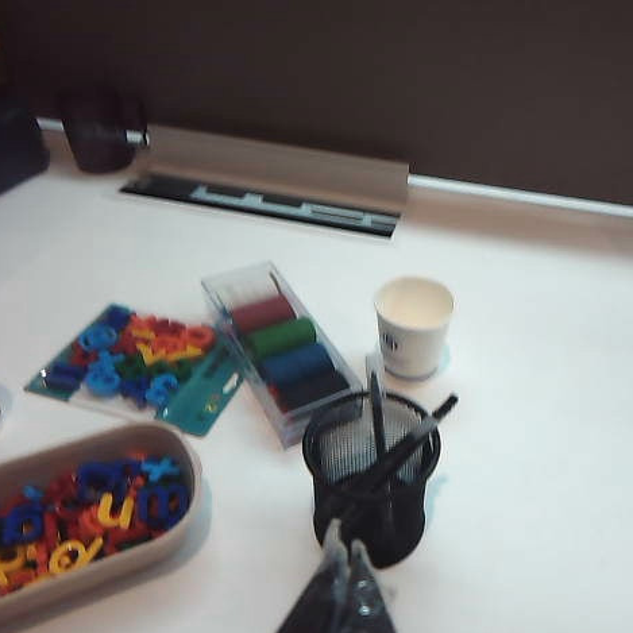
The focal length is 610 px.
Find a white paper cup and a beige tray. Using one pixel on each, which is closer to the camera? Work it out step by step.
White paper cup: pixel (412, 325), depth ~ 54.3 cm
Beige tray: pixel (166, 527), depth ~ 43.4 cm
Depths: 43.4 < 54.3
Closer: beige tray
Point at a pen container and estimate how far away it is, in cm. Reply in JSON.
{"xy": [370, 477], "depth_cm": 42.2}
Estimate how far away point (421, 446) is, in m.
0.412
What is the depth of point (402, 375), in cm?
56.3
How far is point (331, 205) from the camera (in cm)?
81.7
